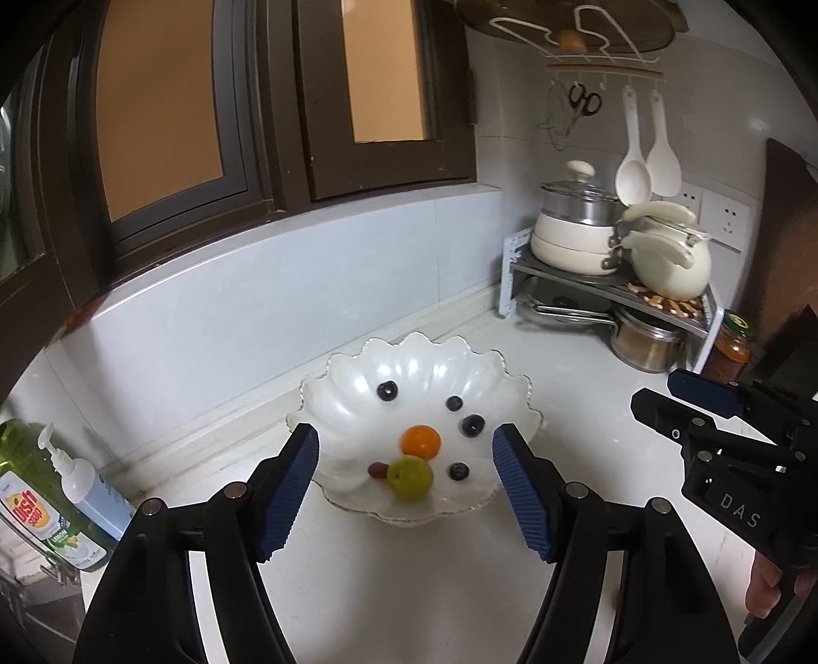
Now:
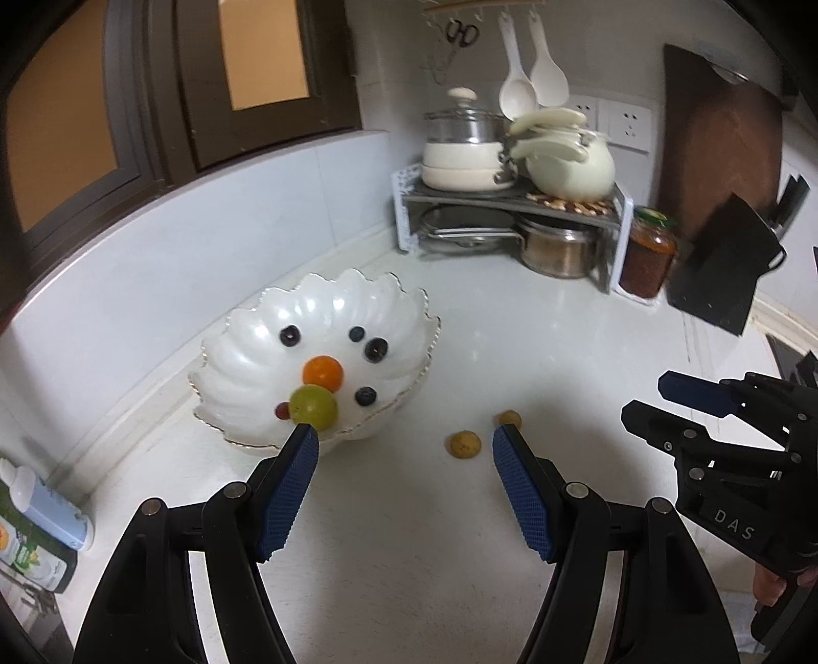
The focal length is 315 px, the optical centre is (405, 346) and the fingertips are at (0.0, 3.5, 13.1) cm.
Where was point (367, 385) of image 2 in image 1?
[461, 461]
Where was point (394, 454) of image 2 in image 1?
[476, 531]
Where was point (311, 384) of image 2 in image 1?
[412, 455]
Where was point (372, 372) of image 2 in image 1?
[467, 447]
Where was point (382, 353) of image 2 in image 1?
[479, 430]
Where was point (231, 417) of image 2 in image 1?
[324, 468]
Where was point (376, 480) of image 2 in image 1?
[455, 552]
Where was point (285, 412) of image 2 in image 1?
[381, 473]
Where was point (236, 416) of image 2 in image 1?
[328, 465]
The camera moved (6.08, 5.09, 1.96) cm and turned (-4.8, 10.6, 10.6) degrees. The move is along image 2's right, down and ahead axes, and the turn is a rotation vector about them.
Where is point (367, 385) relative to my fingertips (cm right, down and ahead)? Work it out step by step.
Same point in image 1: (461, 461)
Lens distortion: too large to triangulate
Estimated depth: about 34.0 cm
Right of the camera = (x - centre x) * depth / focal length = (367 - 405) * 34.0 / 315 = -4.1 cm
Down from the camera = (y - centre y) * depth / focal length = (385 - 346) * 34.0 / 315 = 4.2 cm
Offset = (right, down, depth) - fingertips = (-4.1, 4.2, 34.0) - (0.0, 3.5, 13.1) = (-4.1, 0.7, 20.9) cm
Between the fingers? no
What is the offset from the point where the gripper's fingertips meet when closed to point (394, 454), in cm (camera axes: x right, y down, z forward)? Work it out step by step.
Same point in image 1: (476, 531)
Lens distortion: too large to triangulate
Estimated depth: about 28.2 cm
Right of the camera: about -1.1 cm
Down from the camera: about 10.1 cm
Offset = (right, down, depth) - fingertips = (-1.1, 10.1, 28.2) - (0.0, 3.5, 13.1) = (-1.1, 6.6, 15.1) cm
Between the fingers? no
